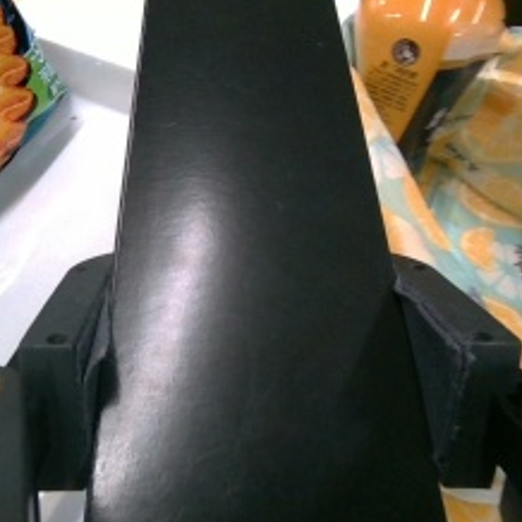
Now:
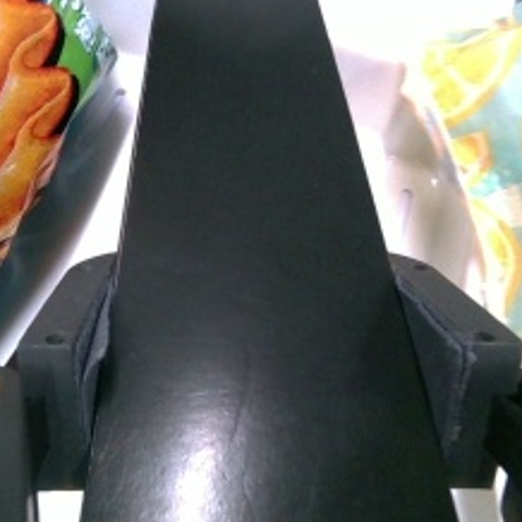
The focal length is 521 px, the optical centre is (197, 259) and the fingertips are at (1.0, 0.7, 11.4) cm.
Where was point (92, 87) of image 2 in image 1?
[46, 105]
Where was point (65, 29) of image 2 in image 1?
[32, 71]
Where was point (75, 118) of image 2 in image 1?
[35, 119]
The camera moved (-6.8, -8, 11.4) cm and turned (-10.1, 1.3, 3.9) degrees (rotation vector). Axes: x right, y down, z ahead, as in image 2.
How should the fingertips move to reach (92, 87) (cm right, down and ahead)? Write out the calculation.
Same point in image 1: (46, 105)
Lens distortion: small
Corrected for the turn = (46, 105) rotated by (10.1, -1.3, -3.9) degrees = (8, 9)
Disparity in x = 8 - 92 = -84 px
Pixels from centre = 8 - 197 = -189 px
Depth = (focal length * move right - pixels from centre * move ahead) / disparity = (521 * (-6.8) - (-189) * 11.4) / (-84) = (-3542.8 - (-2154.6)) / (-84) = -1388.2 / (-84) = 16.5 cm
Right of the camera = (x - centre x) * depth / focal length = (92 - 197) * 16.5 / 521 = -3.3 cm
Down from the camera = (y - centre y) * depth / focal length = (87 - 259) * 16.5 / 521 = -5.4 cm
Offset = (right, down, depth) - fingertips = (-3.3, -5.4, 16.5) - (1.0, 0.7, 11.4) = (-4.3, -6.1, 5.1) cm
Between the fingers? no
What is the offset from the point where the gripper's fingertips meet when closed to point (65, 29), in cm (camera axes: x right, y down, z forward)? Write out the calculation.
Same point in image 1: (32, 71)
Lens distortion: small
Corrected for the turn = (32, 71) rotated by (10.1, -1.3, -3.9) degrees = (-12, -29)
Disparity in x = -12 - 65 = -77 px
Pixels from centre = -12 - 197 = -209 px
Depth = (focal length * move right - pixels from centre * move ahead) / disparity = (521 * (-6.8) - (-209) * 11.4) / (-77) = (-3542.8 - (-2382.6)) / (-77) = -1160.2 / (-77) = 15.1 cm
Right of the camera = (x - centre x) * depth / focal length = (65 - 197) * 15.1 / 521 = -3.8 cm
Down from the camera = (y - centre y) * depth / focal length = (29 - 259) * 15.1 / 521 = -6.7 cm
Offset = (right, down, depth) - fingertips = (-3.8, -6.7, 15.1) - (1.0, 0.7, 11.4) = (-4.8, -7.4, 3.7) cm
Between the fingers? no
